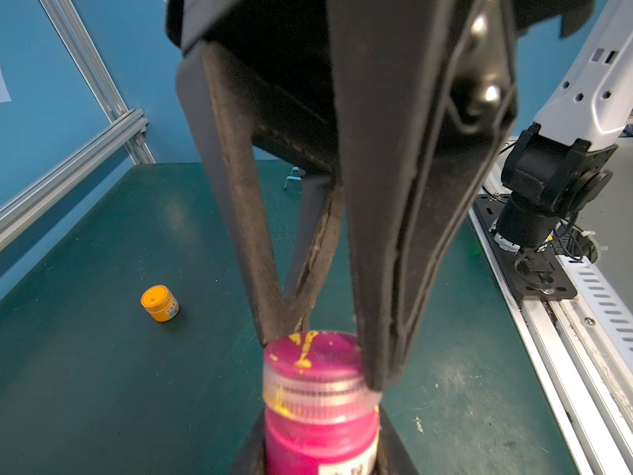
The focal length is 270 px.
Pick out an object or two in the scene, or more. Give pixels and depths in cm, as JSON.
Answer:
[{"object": "pink jar", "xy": [321, 436], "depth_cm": 6.0}]

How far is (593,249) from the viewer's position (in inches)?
14.25

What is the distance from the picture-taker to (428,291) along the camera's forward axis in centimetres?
7.7

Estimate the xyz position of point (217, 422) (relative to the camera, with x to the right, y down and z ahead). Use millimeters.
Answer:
(-99, 173, 253)

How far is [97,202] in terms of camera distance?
0.540 meters

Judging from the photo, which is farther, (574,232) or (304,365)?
(574,232)

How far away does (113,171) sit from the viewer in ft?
1.893

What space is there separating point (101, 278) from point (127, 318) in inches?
3.96

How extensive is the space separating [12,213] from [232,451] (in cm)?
45.7

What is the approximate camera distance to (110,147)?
54.0cm

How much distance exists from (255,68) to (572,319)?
0.416m

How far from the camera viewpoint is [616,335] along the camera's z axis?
291 mm

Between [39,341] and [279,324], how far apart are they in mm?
433

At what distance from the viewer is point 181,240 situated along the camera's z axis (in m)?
0.442

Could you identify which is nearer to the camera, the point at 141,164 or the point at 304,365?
the point at 304,365

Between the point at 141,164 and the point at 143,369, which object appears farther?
the point at 141,164

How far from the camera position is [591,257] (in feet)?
1.142

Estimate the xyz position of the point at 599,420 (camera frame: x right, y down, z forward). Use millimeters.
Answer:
(271, 162, 239)
